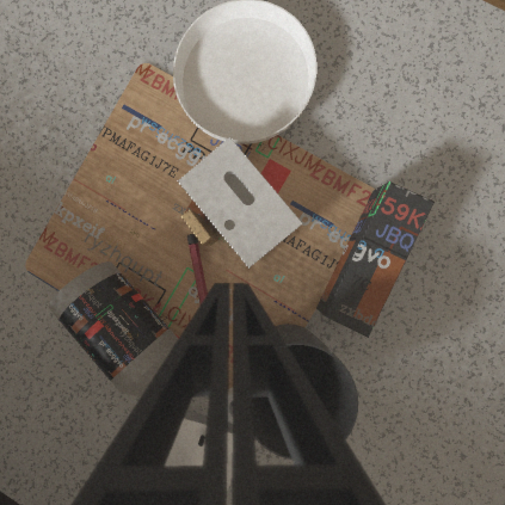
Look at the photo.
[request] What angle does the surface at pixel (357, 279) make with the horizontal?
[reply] About 0°.
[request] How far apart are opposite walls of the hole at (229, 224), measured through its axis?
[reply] About 0.010 m.
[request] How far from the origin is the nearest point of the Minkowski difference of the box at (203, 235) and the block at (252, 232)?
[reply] About 0.007 m.
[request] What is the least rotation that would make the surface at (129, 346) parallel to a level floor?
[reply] About 20°.
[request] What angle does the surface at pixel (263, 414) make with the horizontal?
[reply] About 86°.
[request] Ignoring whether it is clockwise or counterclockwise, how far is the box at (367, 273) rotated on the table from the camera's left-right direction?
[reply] About 64°.
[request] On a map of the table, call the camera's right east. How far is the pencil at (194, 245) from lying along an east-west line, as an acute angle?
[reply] About 79°.
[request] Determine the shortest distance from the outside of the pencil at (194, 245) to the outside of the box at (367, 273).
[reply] About 0.105 m.
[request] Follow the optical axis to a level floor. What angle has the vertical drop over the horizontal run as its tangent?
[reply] About 88°.
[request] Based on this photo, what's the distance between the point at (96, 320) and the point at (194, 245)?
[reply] About 0.113 m.
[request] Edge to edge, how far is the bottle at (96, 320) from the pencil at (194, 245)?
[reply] About 0.030 m.
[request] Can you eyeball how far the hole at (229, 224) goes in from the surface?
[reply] About 0.005 m.
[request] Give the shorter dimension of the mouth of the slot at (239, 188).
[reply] About 0.012 m.
